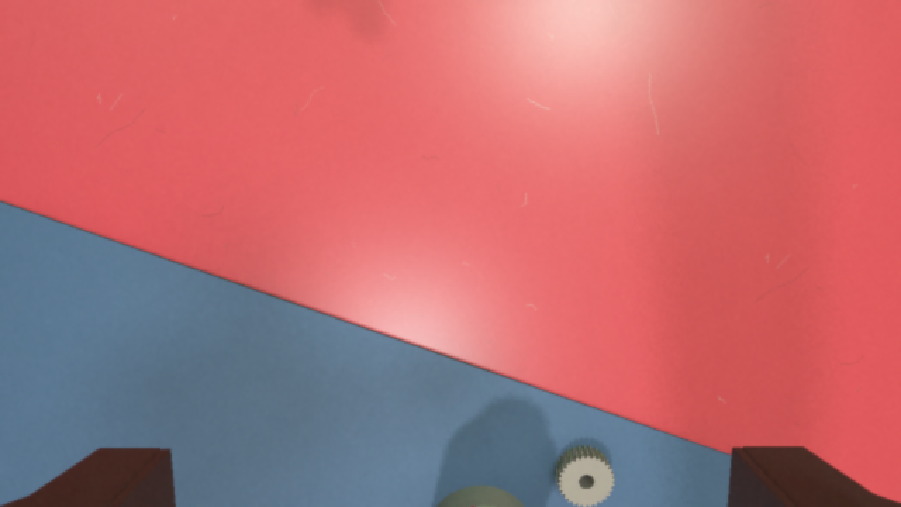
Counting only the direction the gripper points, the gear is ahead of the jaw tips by 18.0 centimetres.
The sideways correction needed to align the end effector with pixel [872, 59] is 16.5 centimetres right.
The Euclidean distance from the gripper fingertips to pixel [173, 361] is 22.3 centimetres.
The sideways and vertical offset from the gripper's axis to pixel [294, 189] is 6.4 centimetres left and 2.9 centimetres up.
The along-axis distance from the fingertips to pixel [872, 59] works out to 18.1 centimetres.
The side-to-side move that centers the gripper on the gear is 5.7 centimetres right.
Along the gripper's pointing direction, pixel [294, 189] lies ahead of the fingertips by 18.3 centimetres.
